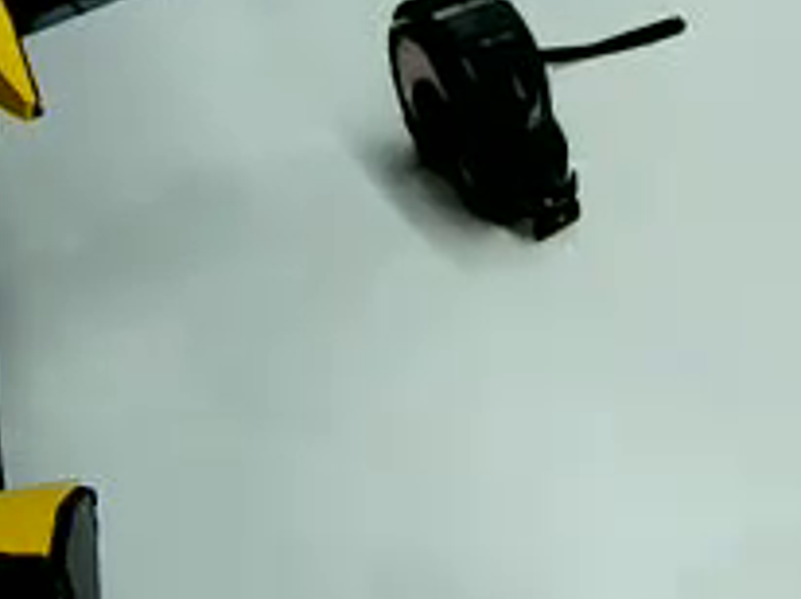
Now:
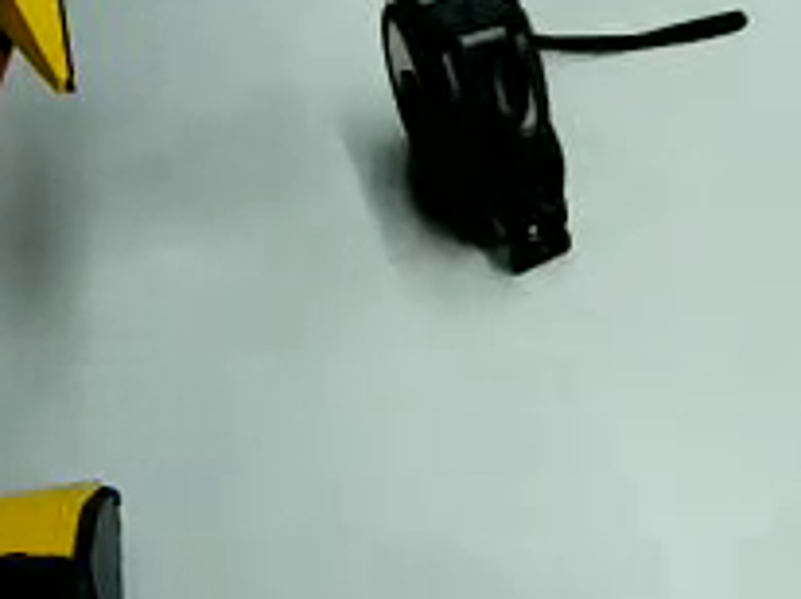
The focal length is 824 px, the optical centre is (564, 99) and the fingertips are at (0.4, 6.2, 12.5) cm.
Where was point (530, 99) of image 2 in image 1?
[536, 94]
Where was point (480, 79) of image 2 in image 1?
[498, 76]
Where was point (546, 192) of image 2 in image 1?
[556, 170]
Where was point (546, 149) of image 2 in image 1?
[551, 137]
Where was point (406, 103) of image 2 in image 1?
[414, 112]
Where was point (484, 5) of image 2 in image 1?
[493, 16]
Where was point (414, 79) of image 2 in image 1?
[432, 85]
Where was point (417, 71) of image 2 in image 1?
[437, 77]
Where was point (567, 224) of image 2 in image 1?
[576, 196]
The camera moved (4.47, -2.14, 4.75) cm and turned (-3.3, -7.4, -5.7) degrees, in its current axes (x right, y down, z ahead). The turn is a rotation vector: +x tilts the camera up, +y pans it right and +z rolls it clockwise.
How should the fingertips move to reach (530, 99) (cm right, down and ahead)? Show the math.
Match in image 1: (536, 94)
Lens distortion: small
Corrected for the turn = (536, 94) rotated by (3.3, 7.4, 5.7) degrees = (646, 49)
Parallax in x = 646 − 530 = 116 px
Pixels from centre = 646 − 564 = 82 px
Depth = (focal length × move right − pixels from centre × move ahead) ÷ parallax = (824 × 4.47 − 82 × 4.75) ÷ 116 = (3683.28 − 389.5) ÷ 116 = 3293.78 ÷ 116 = 28.4 cm
Right of the camera = (x − centre x) × depth ÷ focal length = (530 − 564) × 28.4 ÷ 824 = -1.2 cm
Down from the camera = (y − centre y) × depth ÷ focal length = (99 − 99) × 28.4 ÷ 824 = 0.0 cm
Offset = (right, down, depth) − fingertips = (-1.2, 0.0, 28.4) − (0.4, 6.2, 12.5) = (-1.6, -6.2, 15.9) cm
Is that point where the fingertips would close? no
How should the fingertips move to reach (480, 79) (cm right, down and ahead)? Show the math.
Match in image 1: (498, 76)
Lens distortion: small
Corrected for the turn = (498, 76) rotated by (3.3, 7.4, 5.7) degrees = (609, 27)
Parallax in x = 609 − 480 = 129 px
Pixels from centre = 609 − 564 = 45 px
Depth = (focal length × move right − pixels from centre × move ahead) ÷ parallax = (824 × 4.47 − 45 × 4.75) ÷ 129 = (3683.28 − 213.75) ÷ 129 = 3469.53 ÷ 129 = 26.9 cm
Right of the camera = (x − centre x) × depth ÷ focal length = (480 − 564) × 26.9 ÷ 824 = -2.7 cm
Down from the camera = (y − centre y) × depth ÷ focal length = (79 − 99) × 26.9 ÷ 824 = -0.7 cm
Offset = (right, down, depth) − fingertips = (-2.7, -0.7, 26.9) − (0.4, 6.2, 12.5) = (-3.1, -6.9, 14.4) cm
Is that point where the fingertips would close? no
